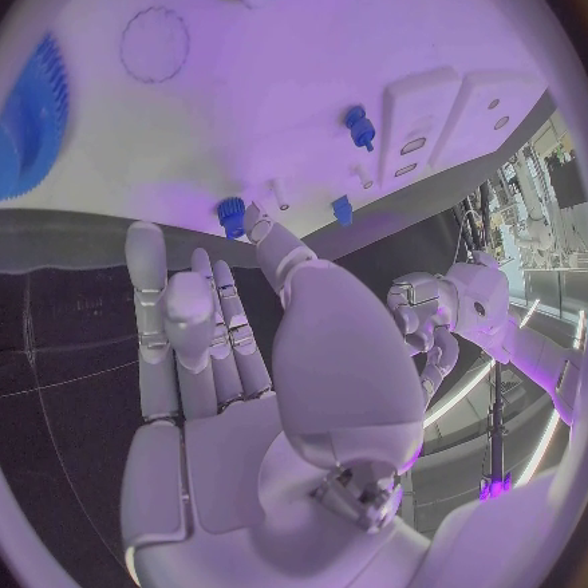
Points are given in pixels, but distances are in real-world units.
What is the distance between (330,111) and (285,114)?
2.6 cm

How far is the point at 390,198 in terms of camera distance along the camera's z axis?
0.772ft

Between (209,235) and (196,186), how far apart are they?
0.263 ft

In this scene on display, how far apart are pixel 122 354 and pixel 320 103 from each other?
731 millimetres

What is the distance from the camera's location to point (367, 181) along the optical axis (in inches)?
5.37

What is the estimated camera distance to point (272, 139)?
0.087 metres

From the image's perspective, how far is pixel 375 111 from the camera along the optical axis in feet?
0.278

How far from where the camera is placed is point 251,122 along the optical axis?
7.1 centimetres

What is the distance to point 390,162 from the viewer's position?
0.430 feet

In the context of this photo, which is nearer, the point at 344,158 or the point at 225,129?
the point at 225,129

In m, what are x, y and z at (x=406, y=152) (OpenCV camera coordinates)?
(0.097, -0.095, 0.119)

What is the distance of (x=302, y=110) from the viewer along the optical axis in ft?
0.244

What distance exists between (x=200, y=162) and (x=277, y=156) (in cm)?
4.8

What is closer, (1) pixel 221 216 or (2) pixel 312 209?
(1) pixel 221 216

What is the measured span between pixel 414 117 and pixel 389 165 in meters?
0.052

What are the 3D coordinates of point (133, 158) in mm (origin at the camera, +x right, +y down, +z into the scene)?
(-75, -52, 54)

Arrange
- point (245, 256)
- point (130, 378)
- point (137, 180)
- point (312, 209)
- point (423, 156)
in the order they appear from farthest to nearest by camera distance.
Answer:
point (130, 378), point (245, 256), point (312, 209), point (423, 156), point (137, 180)

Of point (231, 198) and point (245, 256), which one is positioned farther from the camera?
point (245, 256)

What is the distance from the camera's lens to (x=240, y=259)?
28.3 cm

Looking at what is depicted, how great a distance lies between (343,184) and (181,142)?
0.144 meters

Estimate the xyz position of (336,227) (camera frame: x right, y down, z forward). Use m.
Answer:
(0.072, -0.088, 0.287)

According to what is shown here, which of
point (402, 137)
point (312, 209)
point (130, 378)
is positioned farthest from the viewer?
point (130, 378)

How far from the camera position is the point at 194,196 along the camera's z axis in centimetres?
10.3
